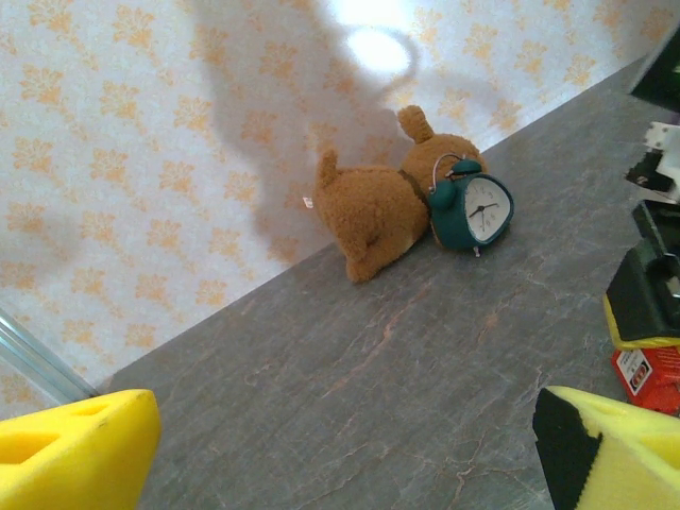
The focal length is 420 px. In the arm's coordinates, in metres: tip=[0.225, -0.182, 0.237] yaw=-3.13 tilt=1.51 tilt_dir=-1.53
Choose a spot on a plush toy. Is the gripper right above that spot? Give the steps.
Plush toy: at (372, 218)
Going straight down, the gripper lands: below the image
Gap right in the image ~ -0.029 m
Gap up in the image ~ 0.410 m
Image right, in the arm's axes = (cos(yaw), sin(yaw)) = (cos(-3.13), sin(-3.13)) = (-1.000, -0.012)
Image up, in the arm's axes = (-sin(yaw), cos(yaw)) = (0.012, -1.000)
Move = gap right * image right + gap up * image up = -0.029 * (-1.000, -0.012) + 0.410 * (0.012, -1.000) = (0.034, -0.410) m
Target = tip + move = (0.225, -0.182) + (0.034, -0.410) = (0.259, -0.592) m
Distance to move = sqrt(0.034**2 + (-0.410)**2) = 0.411 m
Lined up (within 0.02 m)? 0.411 >= 0.02, so no
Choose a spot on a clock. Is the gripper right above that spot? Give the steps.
Clock: at (473, 213)
Going straight down, the gripper lands: below the image
Gap right in the image ~ 0.081 m
Gap up in the image ~ 0.376 m
Image right, in the arm's axes = (cos(yaw), sin(yaw)) = (cos(-3.13), sin(-3.13)) = (-1.000, -0.012)
Image up, in the arm's axes = (-sin(yaw), cos(yaw)) = (0.012, -1.000)
Move = gap right * image right + gap up * image up = 0.081 * (-1.000, -0.012) + 0.376 * (0.012, -1.000) = (-0.076, -0.377) m
Target = tip + move = (0.225, -0.182) + (-0.076, -0.377) = (0.149, -0.559) m
Distance to move = sqrt((-0.076)**2 + (-0.377)**2) = 0.385 m
Lined up (within 0.02 m)? 0.385 >= 0.02, so no
